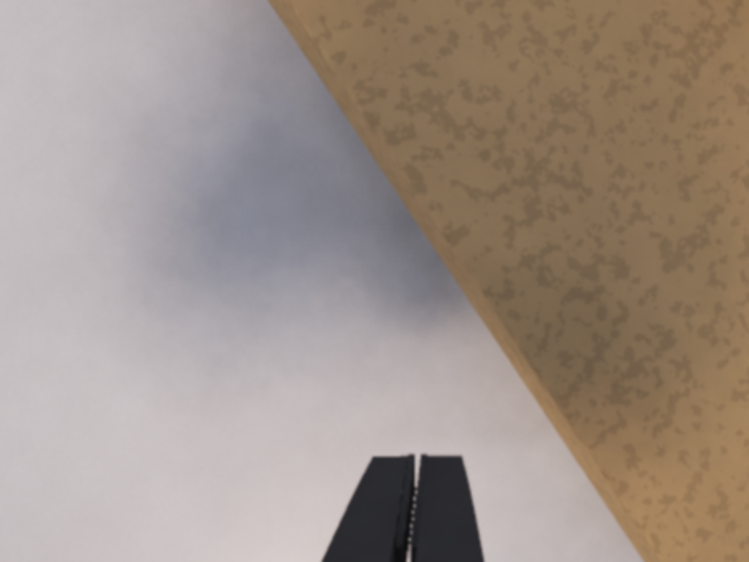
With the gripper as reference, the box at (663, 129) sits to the right.
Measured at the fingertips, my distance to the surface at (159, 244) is 8.6 centimetres.
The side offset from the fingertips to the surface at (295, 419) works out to 3.3 centimetres to the left.
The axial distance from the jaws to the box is 2.4 centimetres.
